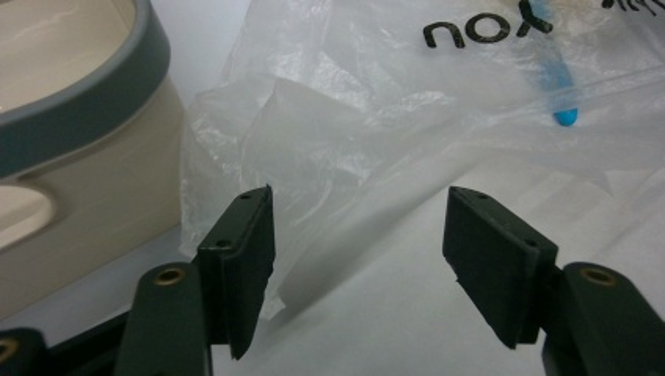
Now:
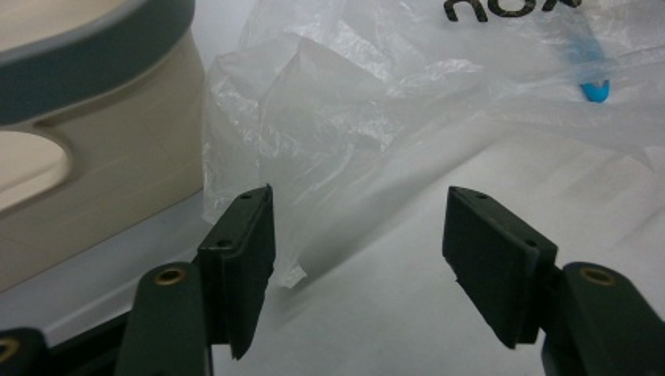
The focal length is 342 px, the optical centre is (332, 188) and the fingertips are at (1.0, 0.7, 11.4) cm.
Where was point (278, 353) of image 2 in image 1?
out of view
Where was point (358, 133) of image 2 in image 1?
[336, 169]
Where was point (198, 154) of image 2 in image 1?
[176, 191]
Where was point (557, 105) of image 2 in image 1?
[527, 130]
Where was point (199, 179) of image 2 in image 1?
[177, 214]
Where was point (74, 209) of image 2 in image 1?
[61, 246]
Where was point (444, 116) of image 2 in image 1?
[420, 148]
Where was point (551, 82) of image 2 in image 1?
[520, 113]
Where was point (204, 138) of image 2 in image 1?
[182, 174]
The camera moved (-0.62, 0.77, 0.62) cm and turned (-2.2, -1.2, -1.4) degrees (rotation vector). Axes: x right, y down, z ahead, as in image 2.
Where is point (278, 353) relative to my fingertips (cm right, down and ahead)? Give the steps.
Match in image 1: out of view, so can't triangulate
Estimated depth ≈ 12.8 cm
Right of the camera = (x - centre x) × depth / focal length = (278 - 332) × 12.8 / 342 = -2.0 cm
Down from the camera = (y - centre y) × depth / focal length = (353 - 188) × 12.8 / 342 = 6.2 cm
Offset = (right, down, depth) - fingertips = (-2.0, 6.2, 12.8) - (1.0, 0.7, 11.4) = (-3.0, 5.5, 1.4) cm
Between the fingers? no
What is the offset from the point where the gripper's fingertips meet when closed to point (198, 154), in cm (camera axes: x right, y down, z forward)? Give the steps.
Match in image 1: (176, 191)
Lens distortion: small
With the camera's turn undone = (176, 191) rotated by (2.2, 1.2, 1.4) degrees = (185, 174)
Disparity in y = 174 - 154 = 20 px
Pixels from centre = 174 - 188 = -14 px
Depth = (focal length × move down - pixels from centre × move ahead) / disparity = (342 × 0.77 - (-14) × 0.62) / 20 = (263.34 - (-8.68)) / 20 = 272.02 / 20 = 13.6 cm
Right of the camera = (x - centre x) × depth / focal length = (198 - 332) × 13.6 / 342 = -5.3 cm
Down from the camera = (y - centre y) × depth / focal length = (154 - 188) × 13.6 / 342 = -1.4 cm
Offset = (right, down, depth) - fingertips = (-5.3, -1.4, 13.6) - (1.0, 0.7, 11.4) = (-6.3, -2.1, 2.2) cm
Between the fingers? no
